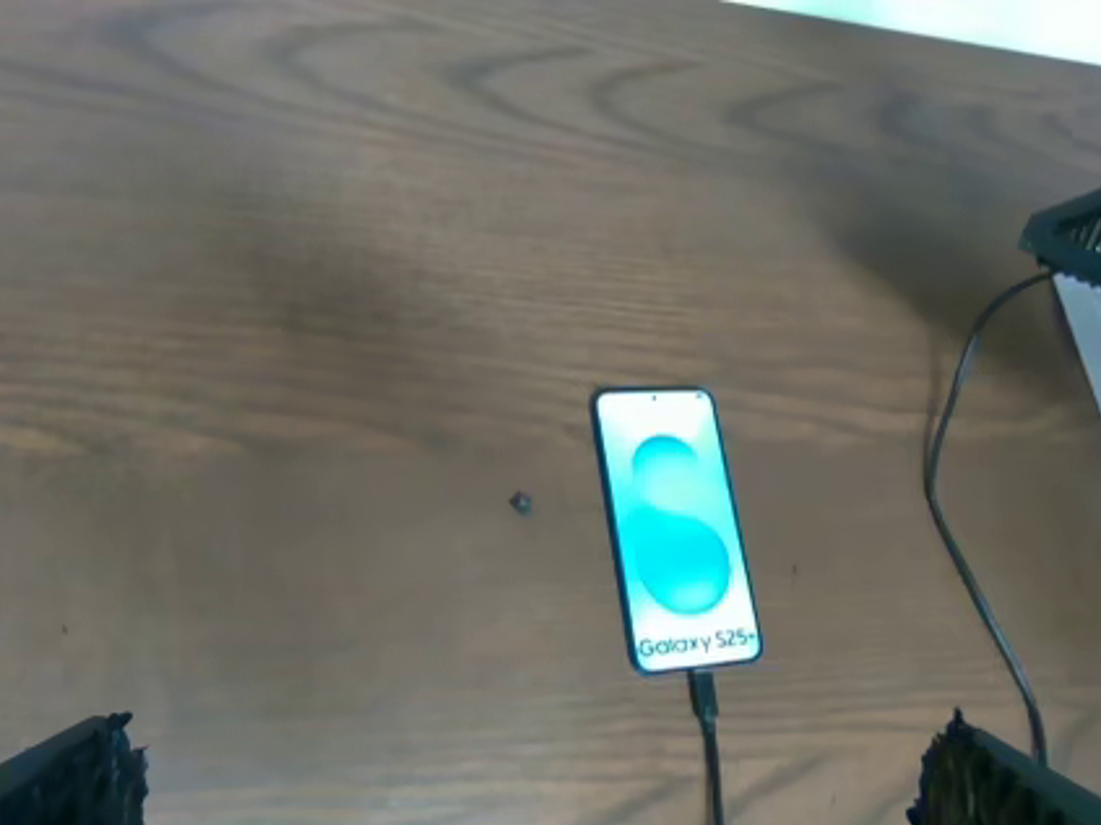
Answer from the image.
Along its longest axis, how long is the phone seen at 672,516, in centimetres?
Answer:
Approx. 15.8 centimetres.
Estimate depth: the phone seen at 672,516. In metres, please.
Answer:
Approx. 0.472 metres.
